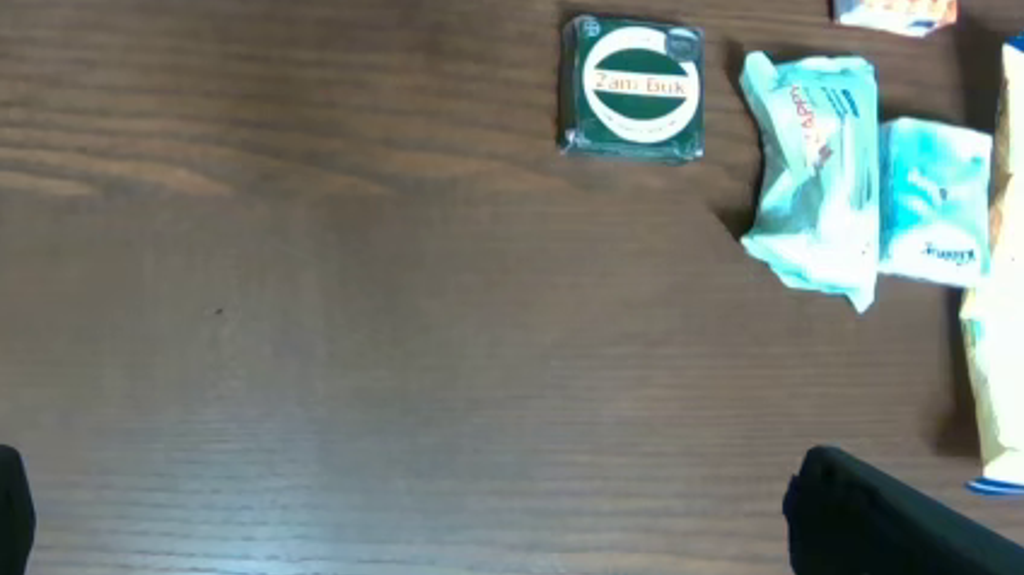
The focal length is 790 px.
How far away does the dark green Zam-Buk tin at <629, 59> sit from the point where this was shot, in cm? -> The camera is 36.4cm from the dark green Zam-Buk tin at <629, 59>.
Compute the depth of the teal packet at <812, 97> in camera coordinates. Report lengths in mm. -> 369mm from the camera.
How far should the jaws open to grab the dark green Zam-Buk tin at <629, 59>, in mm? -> Looks like 64mm.
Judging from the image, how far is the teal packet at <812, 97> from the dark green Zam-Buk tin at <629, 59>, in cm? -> approx 9.0cm
